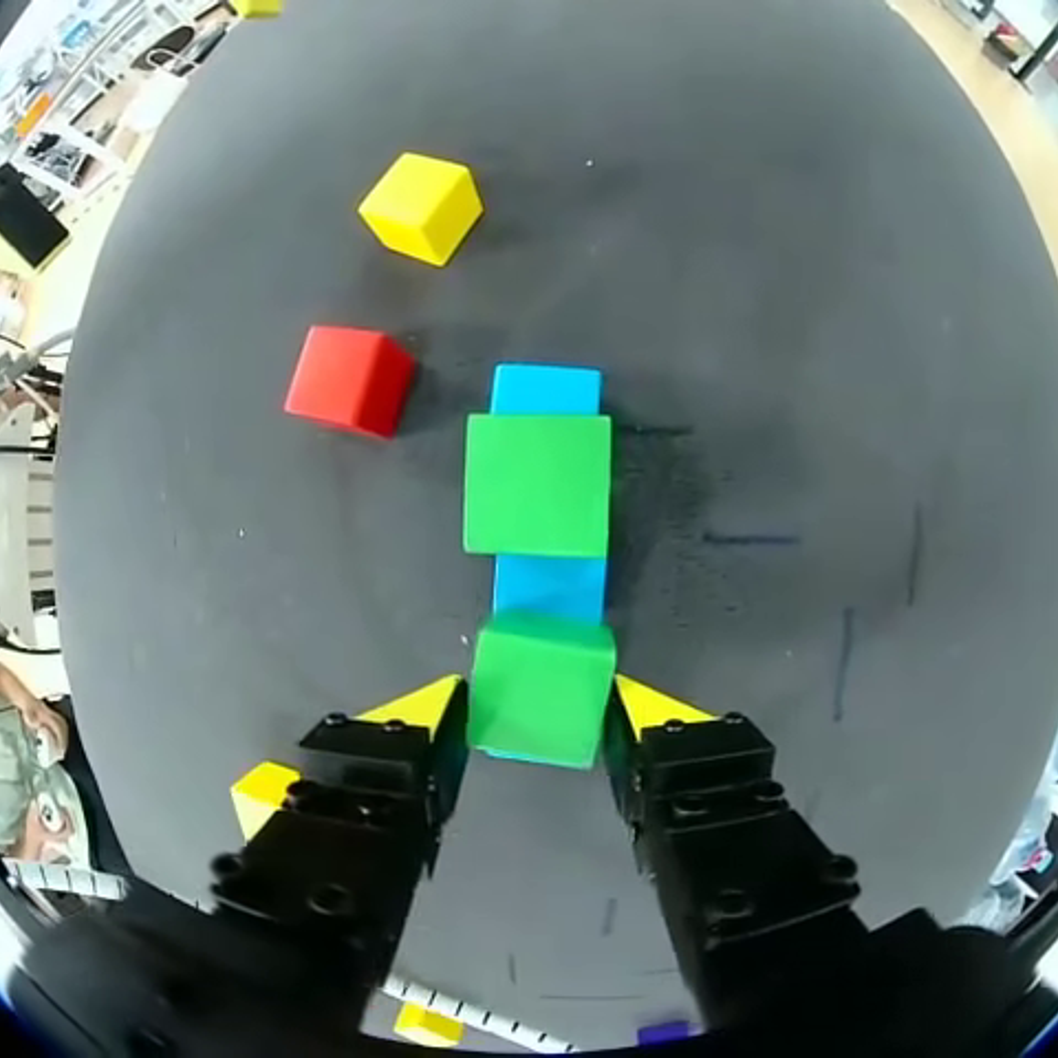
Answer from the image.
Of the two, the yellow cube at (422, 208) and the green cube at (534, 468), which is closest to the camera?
The green cube is closest.
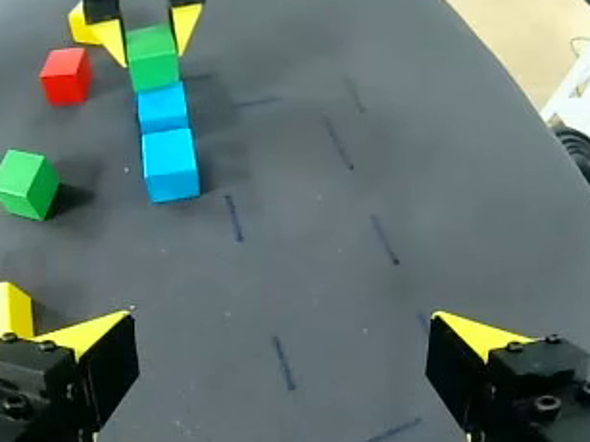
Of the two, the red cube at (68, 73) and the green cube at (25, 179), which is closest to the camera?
The green cube is closest.
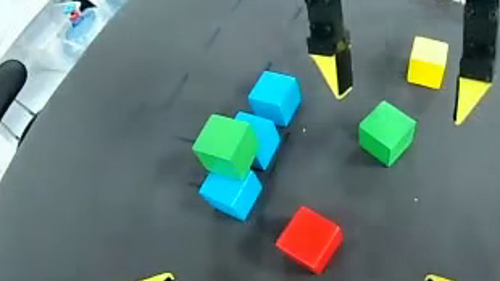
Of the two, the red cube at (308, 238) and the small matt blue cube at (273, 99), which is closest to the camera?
The red cube is closest.
